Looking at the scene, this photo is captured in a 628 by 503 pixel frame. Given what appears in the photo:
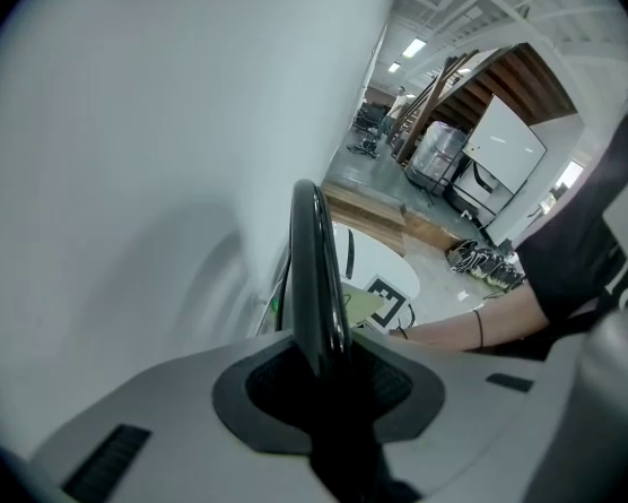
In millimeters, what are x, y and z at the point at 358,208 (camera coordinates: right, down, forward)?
(469, -453, 1723)

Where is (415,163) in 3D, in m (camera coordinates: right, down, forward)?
(1.724, -1.511, 2.429)

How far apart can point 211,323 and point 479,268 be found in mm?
2761

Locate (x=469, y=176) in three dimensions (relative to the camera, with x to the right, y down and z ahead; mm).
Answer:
(2587, -1234, 2060)

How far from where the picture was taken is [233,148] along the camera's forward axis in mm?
204

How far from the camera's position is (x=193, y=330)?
262 mm

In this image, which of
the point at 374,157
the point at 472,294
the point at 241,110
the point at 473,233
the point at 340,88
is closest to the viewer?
the point at 241,110

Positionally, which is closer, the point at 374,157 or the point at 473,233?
the point at 473,233

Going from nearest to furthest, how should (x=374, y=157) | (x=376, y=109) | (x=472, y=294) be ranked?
1. (x=472, y=294)
2. (x=374, y=157)
3. (x=376, y=109)

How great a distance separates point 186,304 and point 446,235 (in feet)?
8.210

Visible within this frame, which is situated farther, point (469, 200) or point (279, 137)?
point (469, 200)

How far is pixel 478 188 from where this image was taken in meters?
2.001

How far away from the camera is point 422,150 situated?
2.264 metres

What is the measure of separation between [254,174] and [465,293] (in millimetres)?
2465

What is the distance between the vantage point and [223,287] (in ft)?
1.108

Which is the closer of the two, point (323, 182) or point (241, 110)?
point (241, 110)

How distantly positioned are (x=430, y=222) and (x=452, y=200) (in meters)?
1.234

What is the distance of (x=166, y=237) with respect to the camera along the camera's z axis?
0.152 m

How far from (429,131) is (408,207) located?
5.599ft

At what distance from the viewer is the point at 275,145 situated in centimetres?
32.5

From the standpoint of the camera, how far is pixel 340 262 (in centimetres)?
71.7

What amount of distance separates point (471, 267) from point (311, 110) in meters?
2.507

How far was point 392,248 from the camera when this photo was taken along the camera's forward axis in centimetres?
159.7
